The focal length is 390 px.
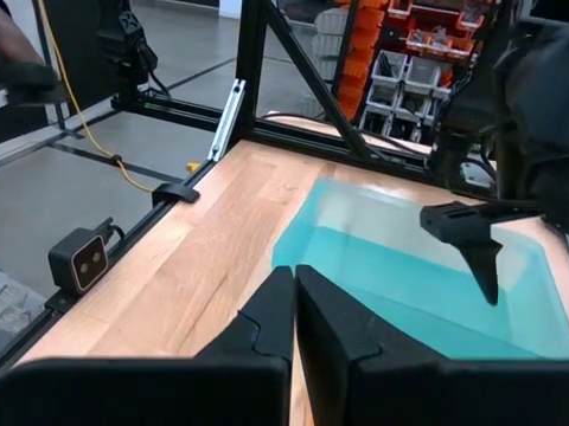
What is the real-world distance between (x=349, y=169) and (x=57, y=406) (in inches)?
25.87

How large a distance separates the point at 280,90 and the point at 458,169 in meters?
2.678

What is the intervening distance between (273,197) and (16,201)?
1541mm

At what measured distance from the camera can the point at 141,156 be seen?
2044 mm

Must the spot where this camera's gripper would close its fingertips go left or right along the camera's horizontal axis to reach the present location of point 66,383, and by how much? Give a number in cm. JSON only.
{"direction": "left", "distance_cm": 2.1}

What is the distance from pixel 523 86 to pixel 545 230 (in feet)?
1.458

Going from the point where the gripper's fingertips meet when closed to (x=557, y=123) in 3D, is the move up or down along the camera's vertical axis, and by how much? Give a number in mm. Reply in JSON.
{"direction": "up", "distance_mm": 72}

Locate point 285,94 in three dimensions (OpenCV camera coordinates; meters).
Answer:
(-0.001, -0.949, 3.097)

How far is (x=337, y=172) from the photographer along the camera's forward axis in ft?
2.155

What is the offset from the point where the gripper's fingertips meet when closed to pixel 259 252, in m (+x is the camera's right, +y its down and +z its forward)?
(-0.032, 0.027, 0.341)

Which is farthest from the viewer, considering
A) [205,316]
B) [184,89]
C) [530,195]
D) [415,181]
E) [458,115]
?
[184,89]

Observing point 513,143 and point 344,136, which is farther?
point 344,136

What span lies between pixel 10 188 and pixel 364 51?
1998 millimetres

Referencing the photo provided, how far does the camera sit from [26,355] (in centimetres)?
29.3

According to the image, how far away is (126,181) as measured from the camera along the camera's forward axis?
6.050 ft

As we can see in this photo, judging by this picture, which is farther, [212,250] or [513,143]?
[212,250]

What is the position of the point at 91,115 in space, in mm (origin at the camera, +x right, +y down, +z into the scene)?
(-1205, -612, 2317)

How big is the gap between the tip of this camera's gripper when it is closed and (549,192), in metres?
0.267

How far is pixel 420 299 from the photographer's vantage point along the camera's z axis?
0.430 meters

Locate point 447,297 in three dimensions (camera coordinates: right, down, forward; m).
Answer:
(0.179, 0.094, 0.440)

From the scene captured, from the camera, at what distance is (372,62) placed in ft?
7.238

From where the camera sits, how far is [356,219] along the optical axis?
51.3 centimetres

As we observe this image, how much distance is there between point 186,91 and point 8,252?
1.973m

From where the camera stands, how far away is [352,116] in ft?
7.929

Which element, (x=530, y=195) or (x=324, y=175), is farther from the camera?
(x=324, y=175)

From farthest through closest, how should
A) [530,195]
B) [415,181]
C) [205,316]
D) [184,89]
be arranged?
[184,89]
[415,181]
[205,316]
[530,195]

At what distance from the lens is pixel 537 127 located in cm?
24.1
